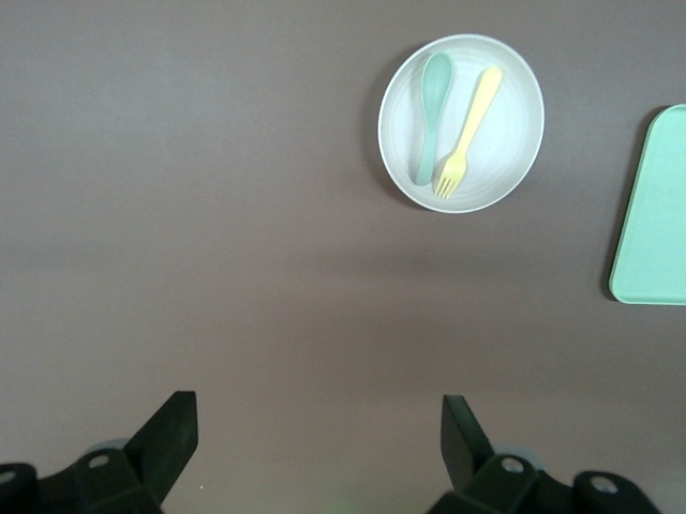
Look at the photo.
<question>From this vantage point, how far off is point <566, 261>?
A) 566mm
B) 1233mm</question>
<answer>A</answer>
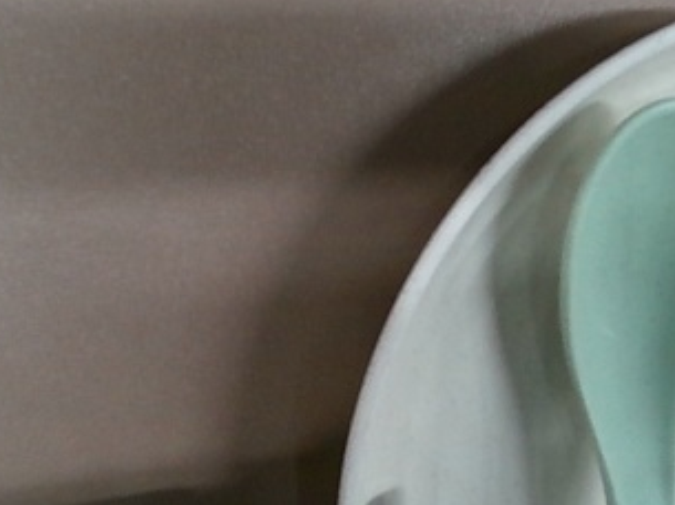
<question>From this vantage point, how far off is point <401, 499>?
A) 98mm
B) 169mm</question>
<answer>B</answer>
